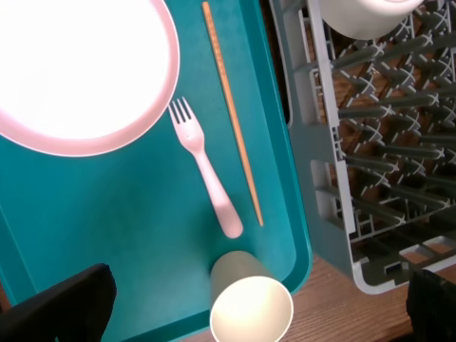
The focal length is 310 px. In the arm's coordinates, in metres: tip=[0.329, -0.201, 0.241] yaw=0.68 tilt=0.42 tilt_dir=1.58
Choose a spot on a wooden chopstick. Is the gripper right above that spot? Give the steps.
Wooden chopstick: at (219, 61)
Where the gripper would land: (200, 174)
Gap right in the image ≈ 0.021 m
Gap up in the image ≈ 0.115 m
Image right, in the arm's axes = (cos(yaw), sin(yaw)) = (cos(0.68), sin(0.68)) = (0.778, 0.629)
Image up, in the arm's axes = (-sin(yaw), cos(yaw)) = (-0.629, 0.778)
Move = gap right × image right + gap up × image up = 0.021 × (0.778, 0.629) + 0.115 × (-0.629, 0.778) = (-0.056, 0.103) m
Goal = tip + move = (0.329, -0.201) + (-0.056, 0.103) = (0.273, -0.098) m
Length of the move = √((-0.056)² + 0.103²) = 0.117 m
Lined up (within 0.02 m)? 0.117 ≥ 0.02, so no
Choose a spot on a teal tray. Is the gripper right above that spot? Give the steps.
Teal tray: at (112, 208)
Where the gripper would land: (200, 174)
Gap right in the image ≈ -0.087 m
Gap up in the image ≈ -0.033 m
Image right, in the arm's axes = (cos(yaw), sin(yaw)) = (cos(0.68), sin(0.68)) = (0.778, 0.629)
Image up, in the arm's axes = (-sin(yaw), cos(yaw)) = (-0.629, 0.778)
Move = gap right × image right + gap up × image up = -0.087 × (0.778, 0.629) + (-0.033) × (-0.629, 0.778) = (-0.047, -0.080) m
Goal = tip + move = (0.329, -0.201) + (-0.047, -0.080) = (0.282, -0.281) m
Length of the move = √((-0.047)² + (-0.080)²) = 0.093 m
Lined up (within 0.02 m)? 0.093 ≥ 0.02, so no
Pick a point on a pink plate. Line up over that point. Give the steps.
Pink plate: at (67, 62)
Where the gripper would land: (200, 174)
Gap right in the image ≈ -0.117 m
Gap up in the image ≈ 0.106 m
Image right, in the arm's axes = (cos(yaw), sin(yaw)) = (cos(0.68), sin(0.68)) = (0.778, 0.629)
Image up, in the arm's axes = (-sin(yaw), cos(yaw)) = (-0.629, 0.778)
Move = gap right × image right + gap up × image up = -0.117 × (0.778, 0.629) + 0.106 × (-0.629, 0.778) = (-0.158, 0.009) m
Goal = tip + move = (0.329, -0.201) + (-0.158, 0.009) = (0.171, -0.192) m
Length of the move = √((-0.158)² + 0.009²) = 0.158 m
Lined up before moving (within 0.02 m)? 0.158 ≥ 0.02, so no
